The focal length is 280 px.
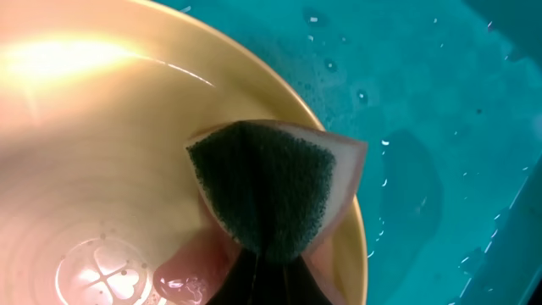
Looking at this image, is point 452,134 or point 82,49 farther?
point 452,134

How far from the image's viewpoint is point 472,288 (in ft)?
0.429

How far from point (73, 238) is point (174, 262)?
37 millimetres

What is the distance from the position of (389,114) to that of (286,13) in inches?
2.35

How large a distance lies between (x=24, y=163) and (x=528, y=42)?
8.25 inches

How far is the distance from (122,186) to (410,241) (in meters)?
0.124

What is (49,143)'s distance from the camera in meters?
0.093

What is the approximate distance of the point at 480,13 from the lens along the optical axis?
4.75 inches

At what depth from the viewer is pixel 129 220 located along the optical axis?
0.100m

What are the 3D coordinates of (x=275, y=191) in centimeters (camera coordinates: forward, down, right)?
(8.4, 1.2, 0.2)

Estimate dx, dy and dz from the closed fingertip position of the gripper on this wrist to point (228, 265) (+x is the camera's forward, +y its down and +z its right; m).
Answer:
(0.009, 0.008, -0.015)

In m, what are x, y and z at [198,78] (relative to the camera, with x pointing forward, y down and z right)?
(0.097, -0.026, -0.025)

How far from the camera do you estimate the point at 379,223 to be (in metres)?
0.121

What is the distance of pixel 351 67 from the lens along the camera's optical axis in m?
0.113

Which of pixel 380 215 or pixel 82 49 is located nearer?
pixel 82 49

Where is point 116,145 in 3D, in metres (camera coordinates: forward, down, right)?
(0.097, -0.002, -0.054)

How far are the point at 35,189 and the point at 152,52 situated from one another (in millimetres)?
61

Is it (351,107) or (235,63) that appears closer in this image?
(235,63)

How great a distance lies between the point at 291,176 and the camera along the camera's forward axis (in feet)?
0.277

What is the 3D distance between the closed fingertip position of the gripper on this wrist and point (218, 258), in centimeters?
2.1

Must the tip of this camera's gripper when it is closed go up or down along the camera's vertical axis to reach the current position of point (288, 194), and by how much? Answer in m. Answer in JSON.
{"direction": "up", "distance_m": 0.022}

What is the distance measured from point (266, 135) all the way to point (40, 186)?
8.0cm

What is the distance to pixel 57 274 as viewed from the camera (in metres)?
0.097

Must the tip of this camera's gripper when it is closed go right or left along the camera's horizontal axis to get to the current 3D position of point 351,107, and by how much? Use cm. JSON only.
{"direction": "right", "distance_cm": 3.5}

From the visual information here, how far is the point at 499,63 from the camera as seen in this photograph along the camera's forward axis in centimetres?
12.5
